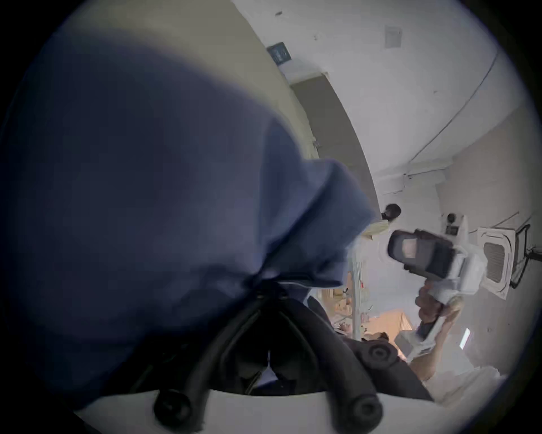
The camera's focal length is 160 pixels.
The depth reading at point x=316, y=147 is 84.0 cm.
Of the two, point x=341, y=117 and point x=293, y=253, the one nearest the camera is point x=293, y=253.
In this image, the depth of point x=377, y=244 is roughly 207.6 cm.
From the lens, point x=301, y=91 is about 89.0 cm away.
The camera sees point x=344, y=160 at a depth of 79.1 cm.
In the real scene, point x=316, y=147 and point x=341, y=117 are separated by 27.6 cm, point to point.
